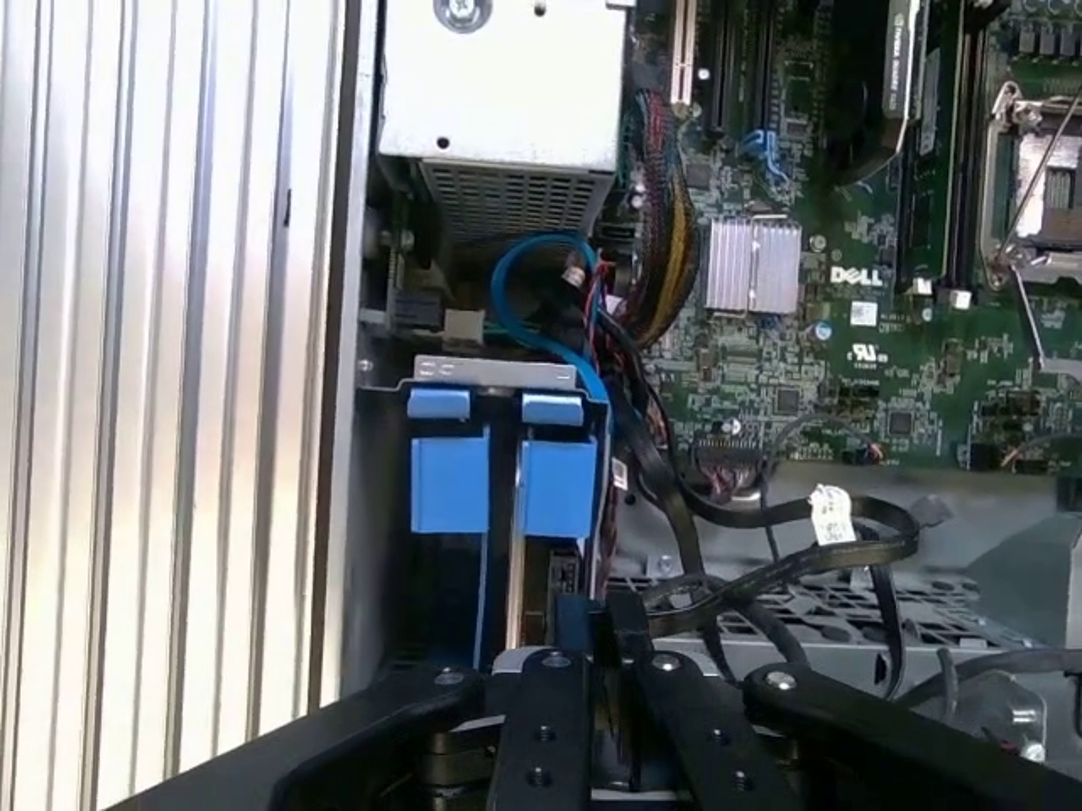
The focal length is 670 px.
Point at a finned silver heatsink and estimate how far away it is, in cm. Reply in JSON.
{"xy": [753, 257], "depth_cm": 31.3}
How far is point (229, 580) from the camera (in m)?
0.34
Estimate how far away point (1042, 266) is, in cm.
31.9
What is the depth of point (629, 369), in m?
0.24
